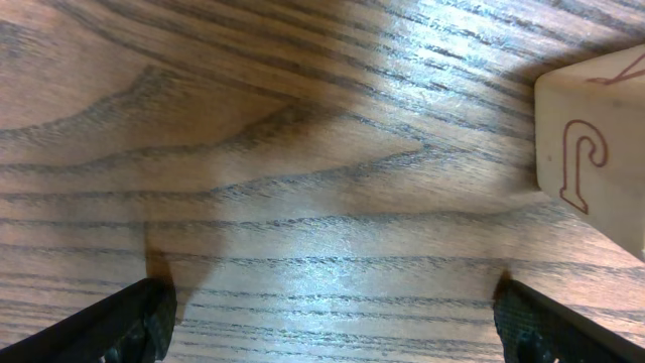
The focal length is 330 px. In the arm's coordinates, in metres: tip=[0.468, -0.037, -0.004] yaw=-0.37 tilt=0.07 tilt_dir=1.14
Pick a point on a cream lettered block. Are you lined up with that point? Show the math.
Cream lettered block: at (590, 94)
Where the gripper would land: (320, 296)
Gap right in the image ≈ 0.046 m
Gap up in the image ≈ 0.061 m
Image right, in the arm's axes = (cos(yaw), sin(yaw)) = (cos(-0.37), sin(-0.37)) = (0.932, -0.362)
Image up, in the arm's axes = (-sin(yaw), cos(yaw)) = (0.362, 0.932)
Move = gap right × image right + gap up × image up = 0.046 × (0.932, -0.362) + 0.061 × (0.362, 0.932) = (0.065, 0.040) m
Target = tip + move = (0.468, -0.037) + (0.065, 0.040) = (0.533, 0.003) m
Distance to move = √(0.065² + 0.040²) = 0.076 m
Lined up (within 0.02 m)? 0.076 ≥ 0.02, so no
